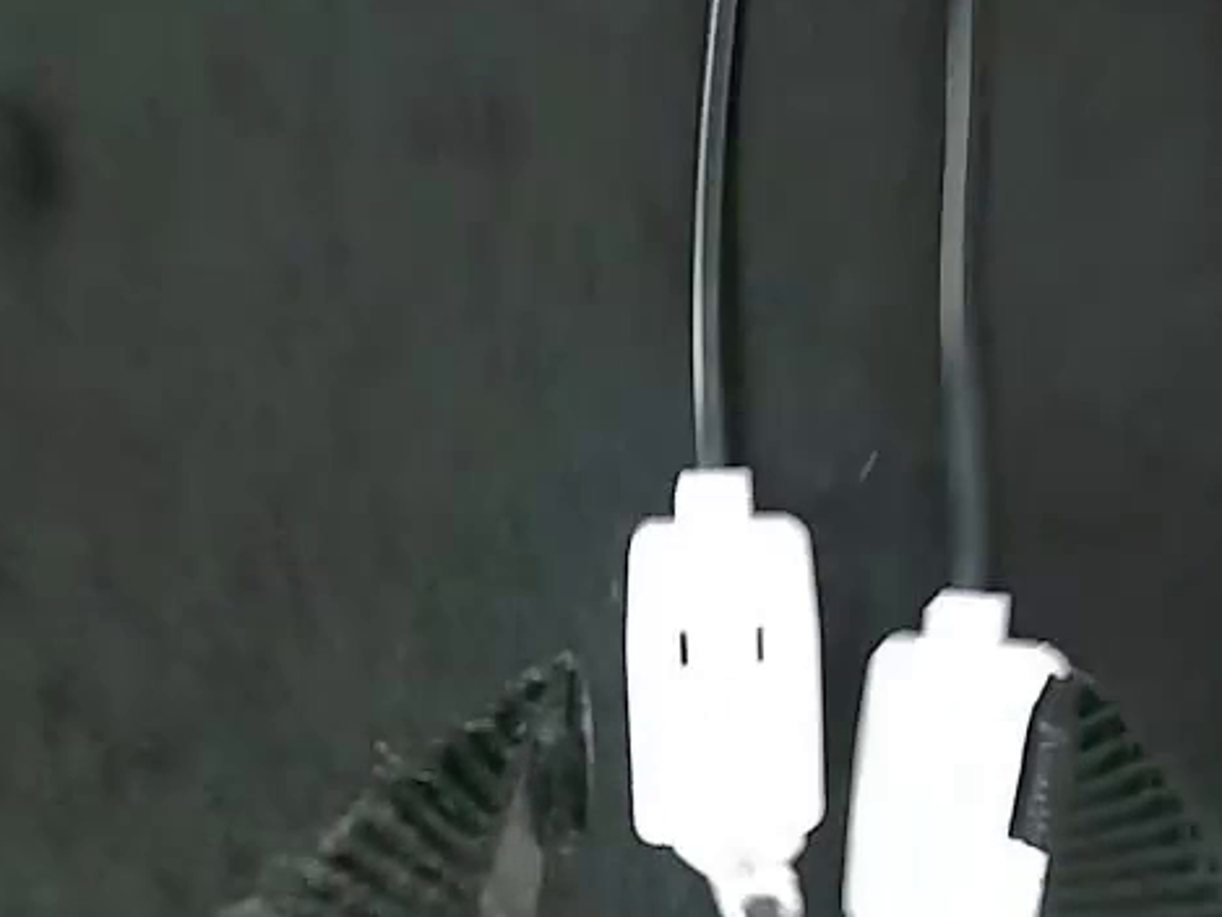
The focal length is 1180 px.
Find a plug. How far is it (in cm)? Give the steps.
Location: (723, 600)
Opposite edges: (630, 702), (820, 696)
Apparent size = √((820 - 630)² + (702 - 696)²) = 190 px
Real size ≈ 3.1 cm
Depth = focal length × real size / apparent size = 1180 × 3.1 / 190 = 19.3 cm
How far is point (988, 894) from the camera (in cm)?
18.4
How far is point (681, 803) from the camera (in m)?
0.186
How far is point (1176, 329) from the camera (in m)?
0.202
